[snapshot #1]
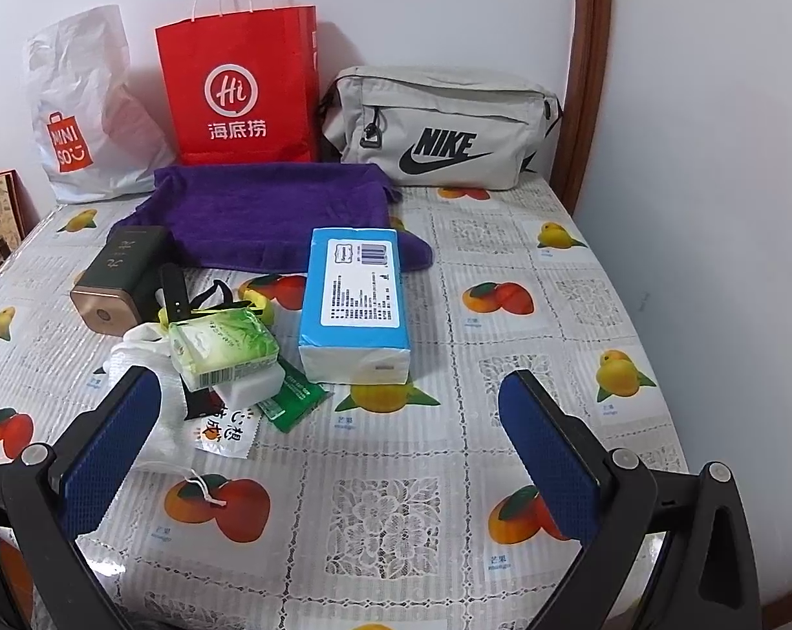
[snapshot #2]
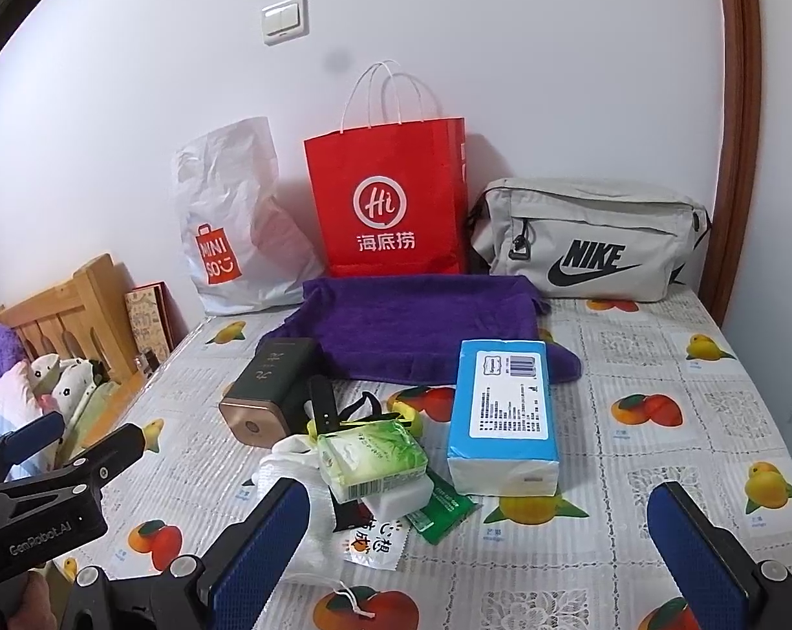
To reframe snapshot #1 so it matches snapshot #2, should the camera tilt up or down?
up
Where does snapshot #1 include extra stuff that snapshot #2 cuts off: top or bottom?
bottom
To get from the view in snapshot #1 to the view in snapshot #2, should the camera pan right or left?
left
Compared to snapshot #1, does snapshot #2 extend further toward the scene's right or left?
left
